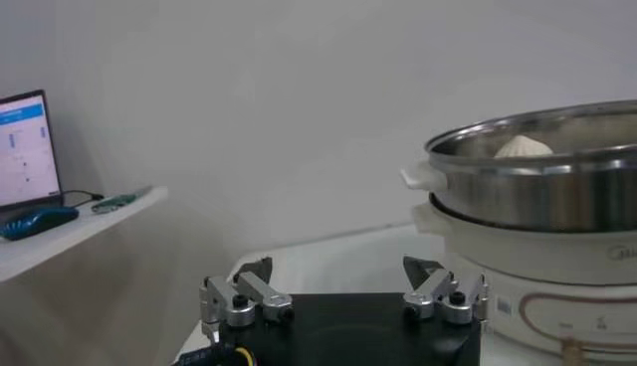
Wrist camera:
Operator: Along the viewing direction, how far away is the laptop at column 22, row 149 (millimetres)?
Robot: Roughly 703 mm.
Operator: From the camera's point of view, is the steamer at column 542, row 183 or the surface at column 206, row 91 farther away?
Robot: The surface at column 206, row 91.
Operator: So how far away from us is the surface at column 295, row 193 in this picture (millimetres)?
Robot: Roughly 754 mm.
